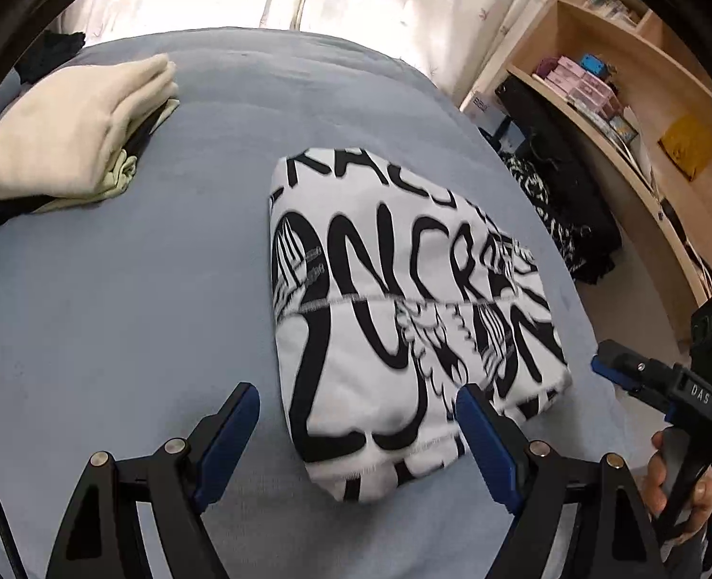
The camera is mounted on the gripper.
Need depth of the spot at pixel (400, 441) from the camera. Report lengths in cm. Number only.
16.0

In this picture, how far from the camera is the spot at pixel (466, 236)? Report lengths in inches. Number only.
11.2

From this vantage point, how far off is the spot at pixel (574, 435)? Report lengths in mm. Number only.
276

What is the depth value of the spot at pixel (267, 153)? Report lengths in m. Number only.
0.328

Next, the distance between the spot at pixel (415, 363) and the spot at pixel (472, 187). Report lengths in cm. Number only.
40.6

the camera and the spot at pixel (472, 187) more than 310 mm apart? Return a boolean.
True

